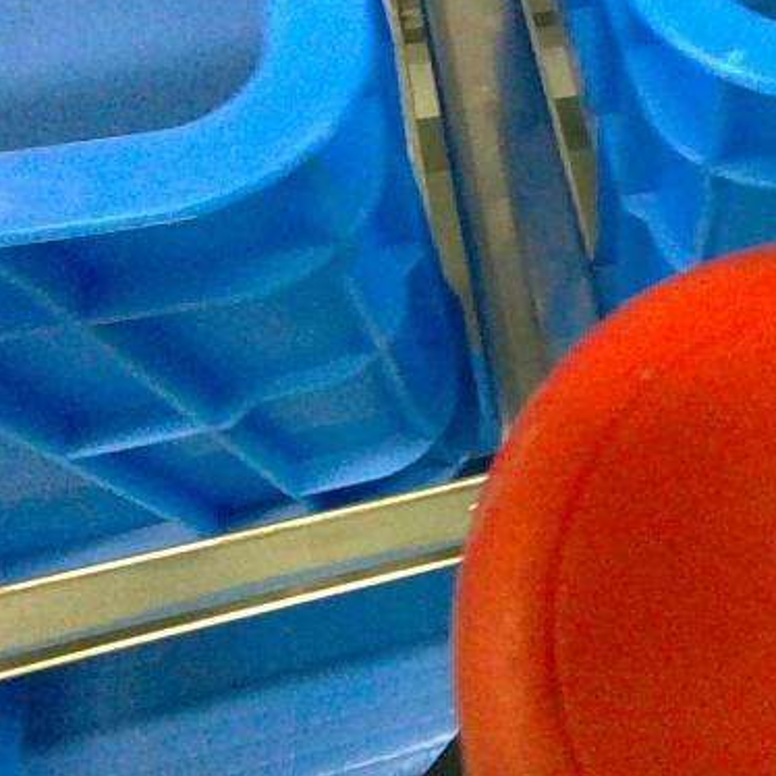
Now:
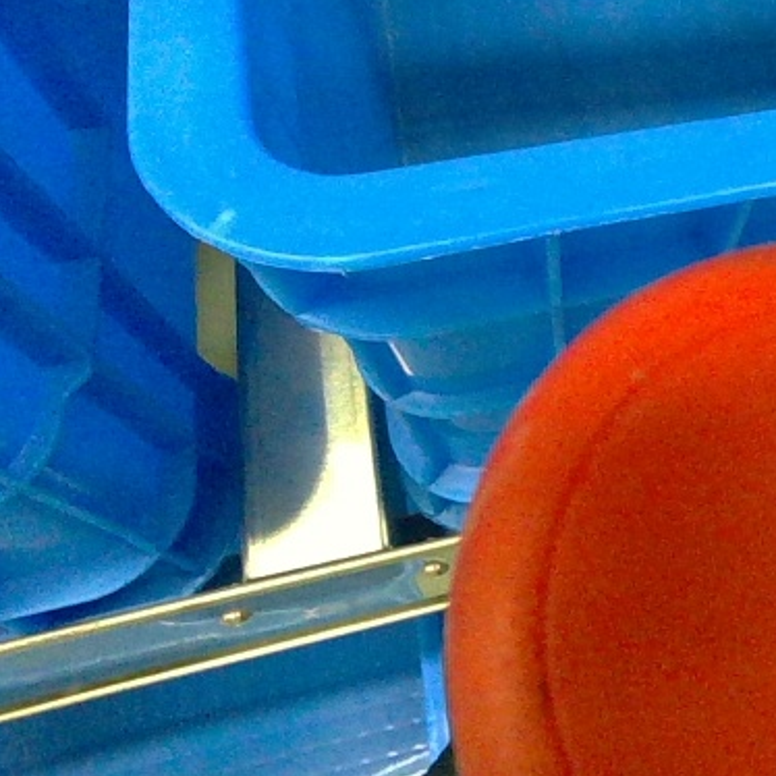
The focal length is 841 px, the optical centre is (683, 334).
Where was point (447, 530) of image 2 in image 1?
hidden
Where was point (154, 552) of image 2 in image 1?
[432, 438]
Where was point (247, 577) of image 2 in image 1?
hidden
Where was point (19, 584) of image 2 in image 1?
[331, 458]
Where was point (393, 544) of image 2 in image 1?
hidden
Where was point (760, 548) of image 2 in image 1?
moved
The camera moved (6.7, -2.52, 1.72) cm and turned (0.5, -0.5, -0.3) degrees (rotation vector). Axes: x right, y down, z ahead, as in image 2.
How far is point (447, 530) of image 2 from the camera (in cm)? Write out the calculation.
Same point in image 1: hidden, so can't triangulate
Estimated depth ≈ 24.3 cm
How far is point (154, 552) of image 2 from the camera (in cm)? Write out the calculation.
Same point in image 1: (432, 438)
Lens distortion: small
Corrected for the turn = (432, 438) rotated by (-0.5, 0.5, 0.3) degrees = (439, 444)
Shift in x = 439 − 154 = 285 px
Pixels from centre = 439 − 683 = -244 px
Depth = (focal length × move right − pixels from centre × move ahead) / shift = (841 × 6.7 − (-244) × 1.72) / 285 = (5634.7 − (-419.68)) / 285 = 6054.38 / 285 = 21.2 cm
